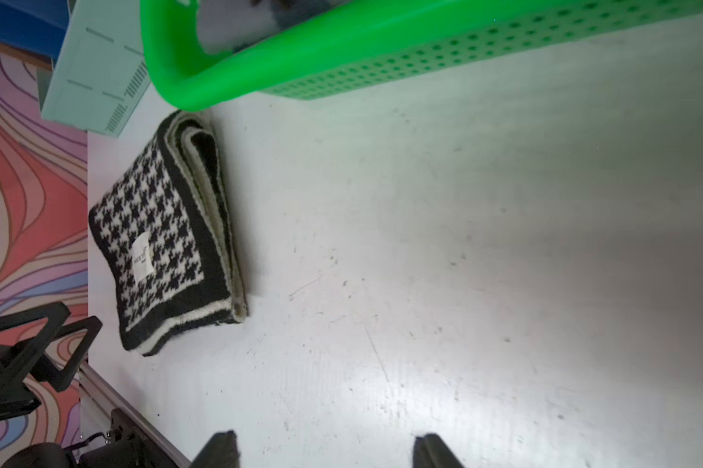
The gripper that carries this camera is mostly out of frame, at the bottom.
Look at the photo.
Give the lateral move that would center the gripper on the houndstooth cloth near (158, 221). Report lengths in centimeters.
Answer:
Roughly 17.1 cm left.
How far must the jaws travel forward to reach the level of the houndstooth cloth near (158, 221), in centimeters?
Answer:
23.1 cm or so.
